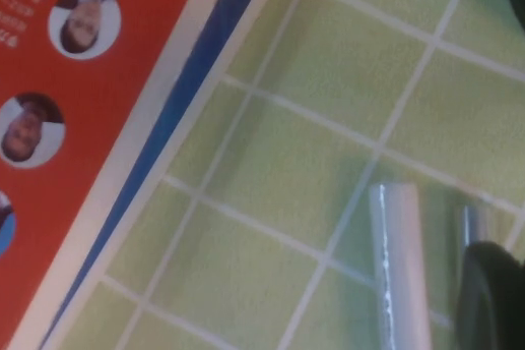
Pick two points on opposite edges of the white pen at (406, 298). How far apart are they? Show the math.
Physical size ≈ 1.4 cm
Opposite edges: (379, 301), (425, 297)
Size in pixels = √((425 - 379)² + (301 - 297)²) = 46 px
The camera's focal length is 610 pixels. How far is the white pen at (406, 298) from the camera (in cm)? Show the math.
Distance from the camera = focal length · physical size / size in pixels = 610 · 1.4 / 46 = 18.6 cm
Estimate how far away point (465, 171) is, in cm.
19.3
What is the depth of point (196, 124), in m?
0.211
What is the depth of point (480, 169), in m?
0.192
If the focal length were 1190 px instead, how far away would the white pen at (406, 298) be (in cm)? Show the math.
Distance from the camera = focal length · physical size / size in pixels = 1190 · 1.4 / 46 = 36.2 cm
